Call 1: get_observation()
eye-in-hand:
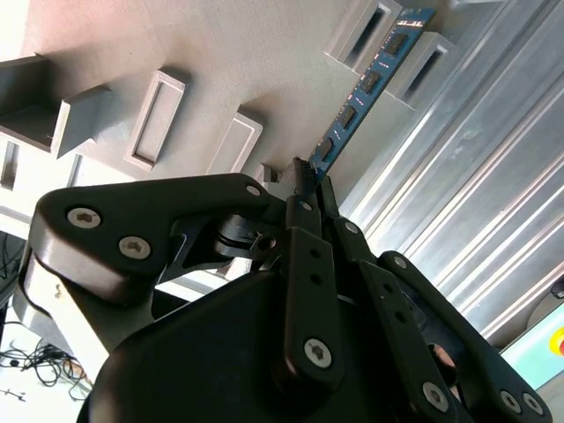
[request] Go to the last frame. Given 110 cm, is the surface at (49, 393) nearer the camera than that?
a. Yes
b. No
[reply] b
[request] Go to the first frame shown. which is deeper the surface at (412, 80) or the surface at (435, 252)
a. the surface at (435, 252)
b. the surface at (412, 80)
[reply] a
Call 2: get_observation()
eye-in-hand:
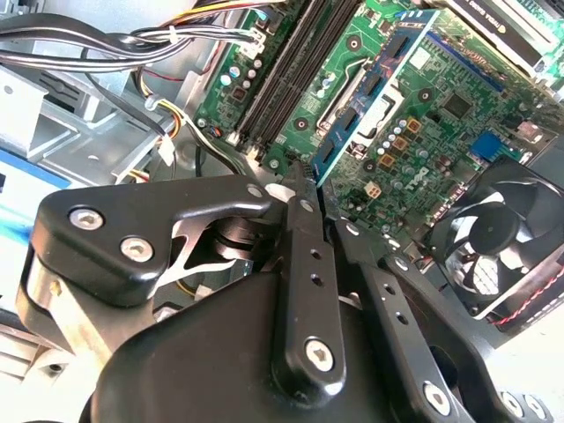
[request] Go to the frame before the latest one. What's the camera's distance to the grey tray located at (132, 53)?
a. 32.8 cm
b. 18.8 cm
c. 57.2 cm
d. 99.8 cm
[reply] b
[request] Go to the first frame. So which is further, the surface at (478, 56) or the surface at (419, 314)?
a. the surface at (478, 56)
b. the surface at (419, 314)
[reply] a
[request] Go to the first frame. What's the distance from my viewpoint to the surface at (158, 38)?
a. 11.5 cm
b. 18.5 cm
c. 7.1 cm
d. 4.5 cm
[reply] b
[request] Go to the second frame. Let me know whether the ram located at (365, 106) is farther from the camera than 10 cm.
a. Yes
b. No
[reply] a
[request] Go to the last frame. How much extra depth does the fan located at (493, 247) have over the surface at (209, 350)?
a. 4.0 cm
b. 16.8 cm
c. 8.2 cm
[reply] b
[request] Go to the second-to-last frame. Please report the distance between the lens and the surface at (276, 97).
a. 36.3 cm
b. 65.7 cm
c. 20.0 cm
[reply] c
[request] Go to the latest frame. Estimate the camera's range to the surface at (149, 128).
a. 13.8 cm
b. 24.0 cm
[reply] b
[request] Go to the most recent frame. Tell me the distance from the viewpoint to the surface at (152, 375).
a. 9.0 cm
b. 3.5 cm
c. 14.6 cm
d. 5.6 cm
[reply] d
